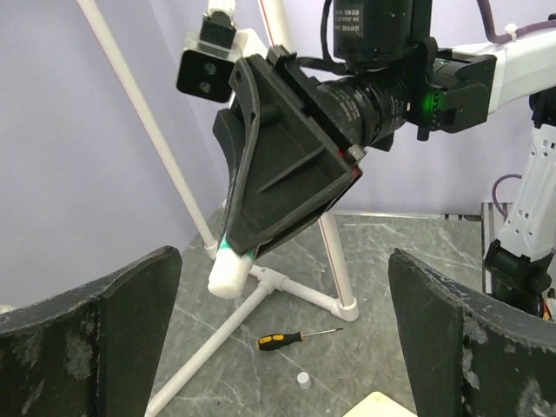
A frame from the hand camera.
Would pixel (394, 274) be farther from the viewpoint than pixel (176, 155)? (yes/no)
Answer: No.
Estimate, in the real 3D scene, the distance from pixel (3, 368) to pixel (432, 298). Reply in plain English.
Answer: That's roughly 9.3 centimetres.
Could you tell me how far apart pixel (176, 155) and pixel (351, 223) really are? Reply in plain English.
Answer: The distance is about 47.3 centimetres.
